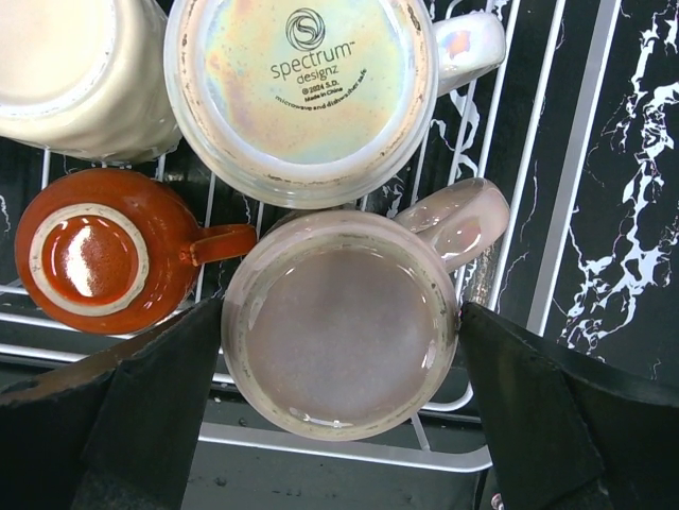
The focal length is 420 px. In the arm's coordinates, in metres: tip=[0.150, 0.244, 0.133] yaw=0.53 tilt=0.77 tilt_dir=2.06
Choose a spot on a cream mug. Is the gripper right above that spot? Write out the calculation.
Cream mug: at (341, 313)
Going straight down, the gripper lands at: (338, 313)
Gap right in the picture ≈ 0.001 m
Gap up in the picture ≈ 0.003 m
Picture right, in the arm's axes = (cos(yaw), sin(yaw)) = (cos(0.53), sin(0.53)) = (0.863, 0.506)
Picture up, in the arm's axes = (-sin(yaw), cos(yaw)) = (-0.506, 0.863)
Move = gap right × picture right + gap up × picture up = 0.001 × (0.863, 0.506) + 0.003 × (-0.506, 0.863) = (-0.001, 0.003) m
New position = tip + move = (0.150, 0.244) + (-0.001, 0.003) = (0.149, 0.247) m
Length of the move = √((-0.001)² + 0.003²) = 0.003 m
Lined up (within 0.02 m)? 0.003 < 0.02, so yes
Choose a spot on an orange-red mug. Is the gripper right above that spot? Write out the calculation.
Orange-red mug: at (111, 249)
Going straight down, the gripper lands at: (338, 313)
Gap right in the picture ≈ -0.098 m
Gap up in the picture ≈ 0.023 m
Picture right, in the arm's axes = (cos(yaw), sin(yaw)) = (cos(0.53), sin(0.53)) = (0.863, 0.506)
Picture up, in the arm's axes = (-sin(yaw), cos(yaw)) = (-0.506, 0.863)
Move = gap right × picture right + gap up × picture up = -0.098 × (0.863, 0.506) + 0.023 × (-0.506, 0.863) = (-0.096, -0.030) m
New position = tip + move = (0.150, 0.244) + (-0.096, -0.030) = (0.054, 0.214) m
Length of the move = √((-0.096)² + (-0.030)²) = 0.101 m
Lined up (within 0.02 m)? 0.101 ≥ 0.02, so no
